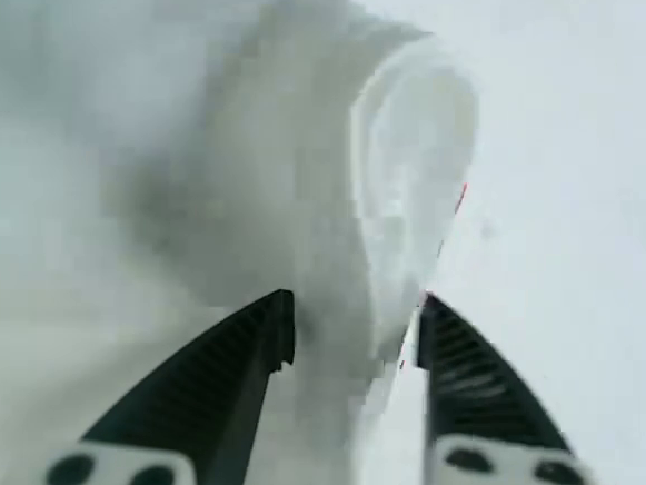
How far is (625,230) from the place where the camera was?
25.2cm

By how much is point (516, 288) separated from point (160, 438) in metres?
0.182

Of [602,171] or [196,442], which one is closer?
[196,442]

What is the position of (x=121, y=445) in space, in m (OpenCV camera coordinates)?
(-0.032, 0.032, 0.080)

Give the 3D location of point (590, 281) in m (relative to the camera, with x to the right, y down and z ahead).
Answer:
(0.129, 0.019, 0.242)

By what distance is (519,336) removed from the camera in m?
0.225

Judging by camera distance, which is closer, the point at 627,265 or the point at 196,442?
the point at 196,442

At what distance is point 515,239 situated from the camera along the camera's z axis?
22.5cm

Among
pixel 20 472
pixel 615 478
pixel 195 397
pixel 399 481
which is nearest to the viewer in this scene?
pixel 20 472

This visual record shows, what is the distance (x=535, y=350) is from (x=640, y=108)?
14.0 cm

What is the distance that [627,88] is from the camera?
0.254 m

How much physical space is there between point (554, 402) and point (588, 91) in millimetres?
149

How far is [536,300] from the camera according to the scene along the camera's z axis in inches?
9.00

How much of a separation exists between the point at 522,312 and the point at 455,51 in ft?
0.386

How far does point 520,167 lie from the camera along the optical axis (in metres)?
0.226

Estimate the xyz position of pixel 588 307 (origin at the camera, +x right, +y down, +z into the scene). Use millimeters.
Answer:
(127, 31, 241)

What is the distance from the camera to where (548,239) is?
23.3 cm

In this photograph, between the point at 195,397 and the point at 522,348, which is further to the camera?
the point at 522,348

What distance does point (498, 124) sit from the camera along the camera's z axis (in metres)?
0.222

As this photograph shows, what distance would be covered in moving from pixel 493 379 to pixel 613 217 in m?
0.192

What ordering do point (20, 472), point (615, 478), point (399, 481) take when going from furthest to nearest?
point (615, 478)
point (399, 481)
point (20, 472)

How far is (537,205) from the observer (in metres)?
0.230

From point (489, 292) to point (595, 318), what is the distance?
2.58 inches
